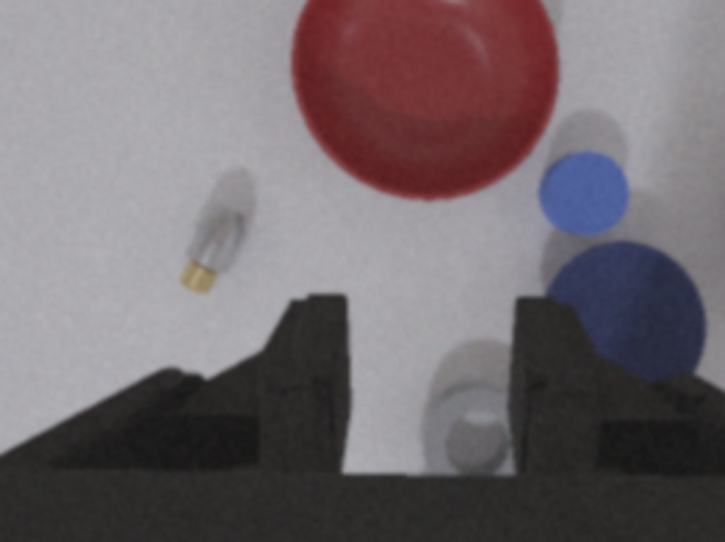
Next target the roll of tape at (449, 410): what gripper-frame move gets the fingertips there?
[A] right: 1 centimetre, then up: 18 centimetres, then forward: 19 centimetres
[B] right: 1 centimetre, then down: 18 centimetres, then forward: 19 centimetres
B
how far sideways is the cylinder from the tool tip
[A] left: 7 centimetres
[B] right: 7 centimetres
B
With a tolerance of 2 centimetres, is the gripper pointed at the bowl at (424, 64)?
[A] Yes
[B] No
B
Looking at the image, how far left or right of the fingertips is the plug?
[A] right: 10 centimetres
[B] left: 10 centimetres
B
